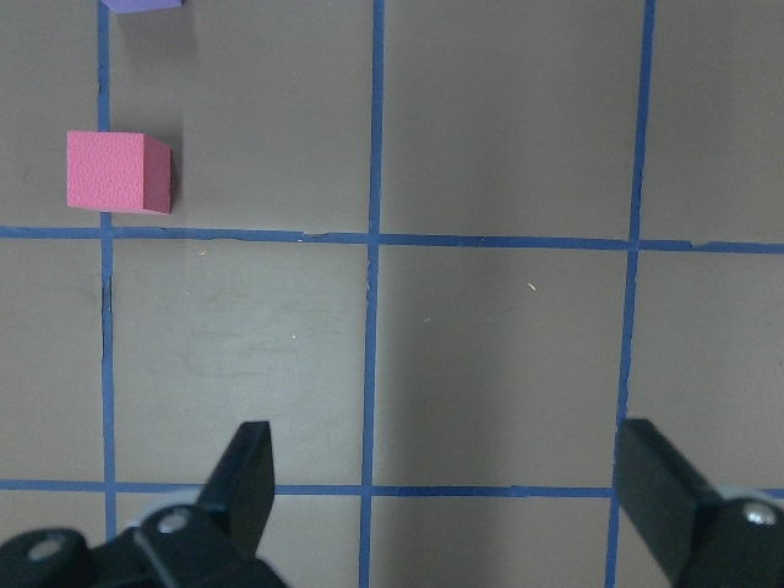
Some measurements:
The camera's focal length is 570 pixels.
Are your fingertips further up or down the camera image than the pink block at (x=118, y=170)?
Down.

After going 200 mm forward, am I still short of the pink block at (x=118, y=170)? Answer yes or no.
Yes.

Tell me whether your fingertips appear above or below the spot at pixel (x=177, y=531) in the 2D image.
Above.

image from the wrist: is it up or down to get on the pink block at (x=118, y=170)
Up.

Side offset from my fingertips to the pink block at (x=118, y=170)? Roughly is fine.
Left 242 mm.

